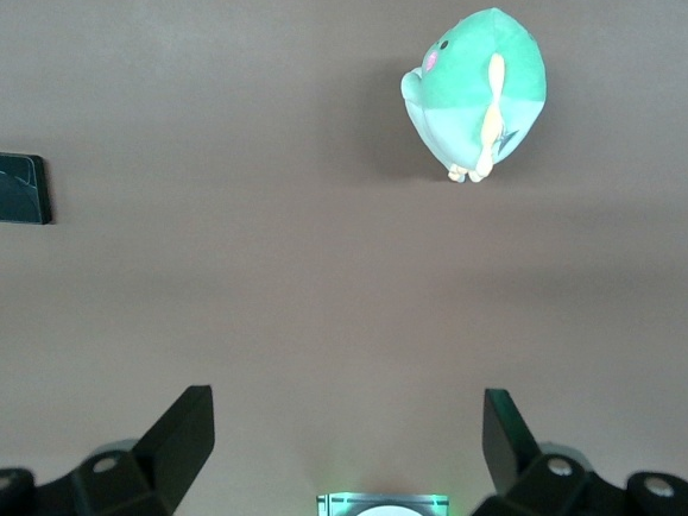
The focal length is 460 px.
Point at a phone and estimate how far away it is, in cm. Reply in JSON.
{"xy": [21, 188], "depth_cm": 54.8}
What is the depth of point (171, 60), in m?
0.519
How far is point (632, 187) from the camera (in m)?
0.547
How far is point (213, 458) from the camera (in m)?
0.668
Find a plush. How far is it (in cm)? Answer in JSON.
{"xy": [475, 88], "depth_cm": 35.0}
